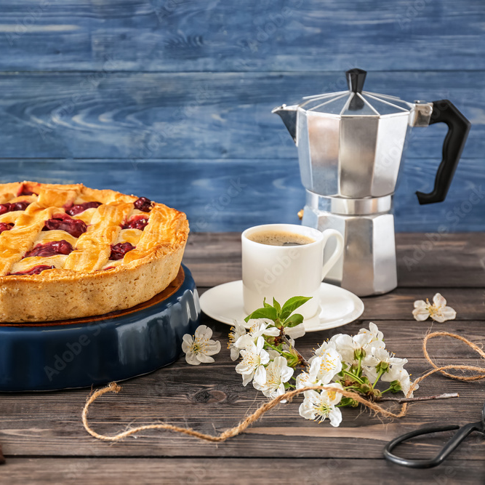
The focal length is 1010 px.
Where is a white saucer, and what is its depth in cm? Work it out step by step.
Pixel: (326, 318)
Edge pixels: (200, 302), (363, 309)
Size in pixels = sqrt((363 - 200)^2 + (309 - 302)^2) = 163 px
Real size ≈ 13.0 cm
Distance from the camera = focal length * real size / size in pixels = 1010 * 13.0 / 163 = 80.6 cm
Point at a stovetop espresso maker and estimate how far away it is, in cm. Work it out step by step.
Pixel: (364, 171)
Edge pixels: (358, 294), (364, 71)
Size in pixels = sqrt((364 - 358)^2 + (294 - 71)^2) = 223 px
Real size ≈ 18.7 cm
Distance from the camera = focal length * real size / size in pixels = 1010 * 18.7 / 223 = 84.7 cm
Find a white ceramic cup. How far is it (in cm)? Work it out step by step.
Pixel: (286, 267)
Edge pixels: (243, 283), (343, 247)
Size in pixels = sqrt((343 - 243)^2 + (283 - 247)^2) = 106 px
Real size ≈ 8.1 cm
Distance from the camera = focal length * real size / size in pixels = 1010 * 8.1 / 106 = 77.2 cm
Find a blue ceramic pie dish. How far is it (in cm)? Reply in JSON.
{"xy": [52, 345], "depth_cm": 68.0}
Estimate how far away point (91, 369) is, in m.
0.69
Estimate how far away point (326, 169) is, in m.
0.85
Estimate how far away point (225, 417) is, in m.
0.66
